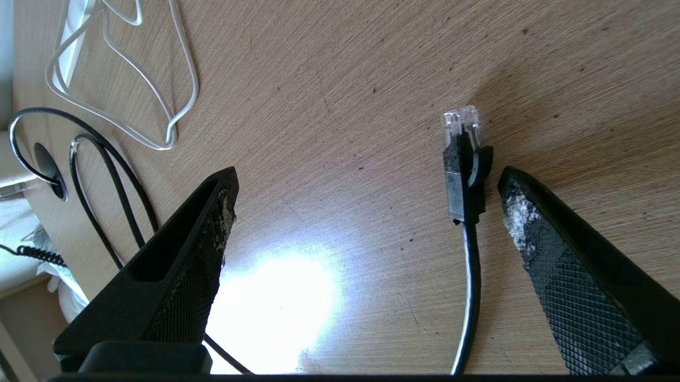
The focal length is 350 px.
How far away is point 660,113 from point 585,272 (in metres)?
0.061

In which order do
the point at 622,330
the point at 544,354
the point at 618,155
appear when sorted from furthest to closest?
the point at 544,354 > the point at 618,155 > the point at 622,330

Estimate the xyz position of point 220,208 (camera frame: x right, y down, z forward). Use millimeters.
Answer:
(-35, 3, 101)

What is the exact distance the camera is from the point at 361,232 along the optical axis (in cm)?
18.4

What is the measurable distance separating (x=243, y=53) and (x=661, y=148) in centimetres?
17.8

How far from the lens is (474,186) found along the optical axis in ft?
0.420

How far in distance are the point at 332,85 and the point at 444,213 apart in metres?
0.077

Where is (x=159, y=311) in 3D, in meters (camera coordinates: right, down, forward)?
(-0.035, 0.022, 0.065)

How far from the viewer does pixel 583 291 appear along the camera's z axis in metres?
0.075

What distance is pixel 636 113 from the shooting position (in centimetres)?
10.0

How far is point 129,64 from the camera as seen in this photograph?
25.5cm

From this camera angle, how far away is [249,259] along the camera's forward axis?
265mm

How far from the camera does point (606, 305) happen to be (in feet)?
0.223

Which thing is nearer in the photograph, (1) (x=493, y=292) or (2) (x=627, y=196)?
(2) (x=627, y=196)

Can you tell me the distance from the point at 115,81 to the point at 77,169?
0.188 meters

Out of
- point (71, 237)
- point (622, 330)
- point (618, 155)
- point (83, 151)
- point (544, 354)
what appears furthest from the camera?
point (71, 237)

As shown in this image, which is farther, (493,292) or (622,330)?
(493,292)

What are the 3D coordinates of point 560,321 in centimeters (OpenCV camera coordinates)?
(5.5, 3.1, 8.5)

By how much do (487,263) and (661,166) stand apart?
6.9 centimetres

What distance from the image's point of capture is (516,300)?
0.146 metres

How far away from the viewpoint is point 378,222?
17.4 cm

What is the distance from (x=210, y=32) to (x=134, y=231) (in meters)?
0.238

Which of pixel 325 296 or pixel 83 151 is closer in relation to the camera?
pixel 325 296
